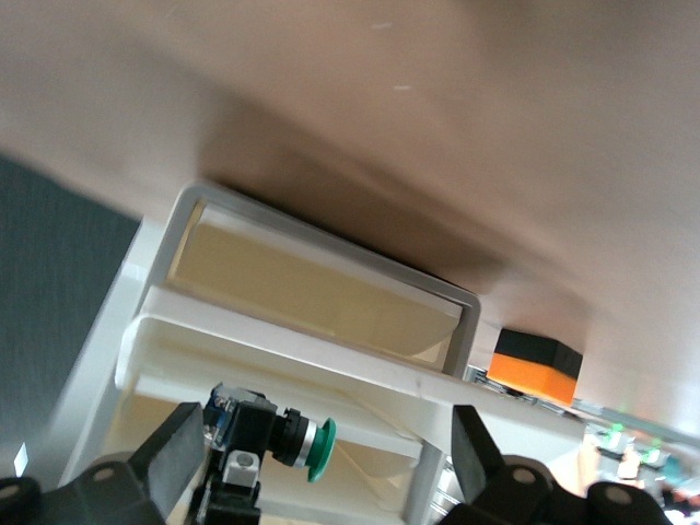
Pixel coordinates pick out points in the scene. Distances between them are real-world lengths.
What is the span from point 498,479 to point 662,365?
39.7cm

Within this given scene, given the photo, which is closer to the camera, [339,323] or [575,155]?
[575,155]

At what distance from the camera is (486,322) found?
0.53 meters

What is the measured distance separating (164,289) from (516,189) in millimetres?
210

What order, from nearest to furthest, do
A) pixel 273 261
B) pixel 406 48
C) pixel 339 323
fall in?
pixel 406 48 → pixel 273 261 → pixel 339 323

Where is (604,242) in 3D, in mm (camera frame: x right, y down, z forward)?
(116, -12, 195)

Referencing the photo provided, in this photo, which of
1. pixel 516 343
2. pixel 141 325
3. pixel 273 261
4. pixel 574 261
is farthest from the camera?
pixel 516 343

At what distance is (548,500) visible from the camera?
98mm

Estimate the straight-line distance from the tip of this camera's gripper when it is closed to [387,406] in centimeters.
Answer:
22.6

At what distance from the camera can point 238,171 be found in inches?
11.41

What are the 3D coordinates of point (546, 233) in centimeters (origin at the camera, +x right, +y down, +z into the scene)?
(9.5, -1.7, 20.9)

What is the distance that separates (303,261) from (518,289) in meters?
0.17

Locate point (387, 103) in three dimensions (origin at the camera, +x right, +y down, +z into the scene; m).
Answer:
(0.012, -0.058, 0.149)

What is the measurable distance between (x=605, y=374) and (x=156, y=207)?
645mm

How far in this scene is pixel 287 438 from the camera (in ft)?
0.74

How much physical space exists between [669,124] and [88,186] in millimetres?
642

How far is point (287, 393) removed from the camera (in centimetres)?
35.3

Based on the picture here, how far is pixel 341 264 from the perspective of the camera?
364mm

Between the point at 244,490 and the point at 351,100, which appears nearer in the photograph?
the point at 351,100

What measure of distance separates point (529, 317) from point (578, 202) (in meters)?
0.27

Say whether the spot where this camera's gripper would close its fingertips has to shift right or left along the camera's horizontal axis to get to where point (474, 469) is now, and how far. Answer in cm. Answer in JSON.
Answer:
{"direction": "right", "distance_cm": 4.5}

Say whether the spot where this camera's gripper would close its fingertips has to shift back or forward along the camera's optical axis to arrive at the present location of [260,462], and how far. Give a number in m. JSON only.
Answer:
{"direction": "forward", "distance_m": 0.048}

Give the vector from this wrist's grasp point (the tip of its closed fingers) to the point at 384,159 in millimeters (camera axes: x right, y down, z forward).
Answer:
(25, -112, 30)

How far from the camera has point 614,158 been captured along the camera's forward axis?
0.13 meters

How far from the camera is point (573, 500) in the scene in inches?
4.04

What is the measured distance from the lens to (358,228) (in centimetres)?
32.6

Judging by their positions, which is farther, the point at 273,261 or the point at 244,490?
the point at 273,261
